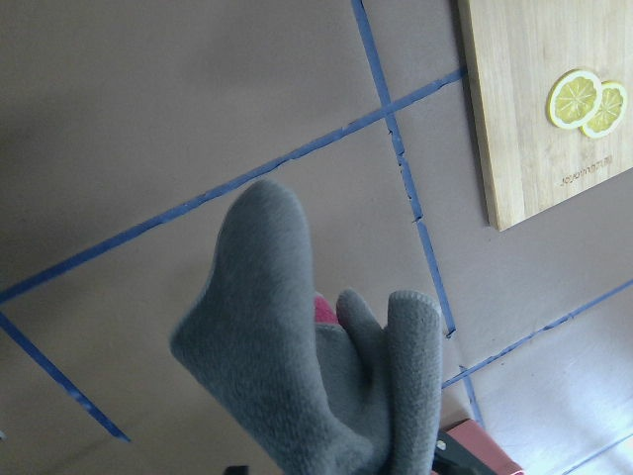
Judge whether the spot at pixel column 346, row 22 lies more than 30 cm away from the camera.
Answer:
Yes
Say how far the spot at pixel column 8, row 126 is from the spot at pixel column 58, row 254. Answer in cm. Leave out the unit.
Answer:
11
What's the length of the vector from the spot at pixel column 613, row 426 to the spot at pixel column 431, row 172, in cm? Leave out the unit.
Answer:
69
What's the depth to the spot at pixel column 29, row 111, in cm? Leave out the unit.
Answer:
34
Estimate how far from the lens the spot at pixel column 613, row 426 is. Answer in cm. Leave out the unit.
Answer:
83
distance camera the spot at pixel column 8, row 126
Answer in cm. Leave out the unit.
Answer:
34
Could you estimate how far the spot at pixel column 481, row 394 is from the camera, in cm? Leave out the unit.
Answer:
67
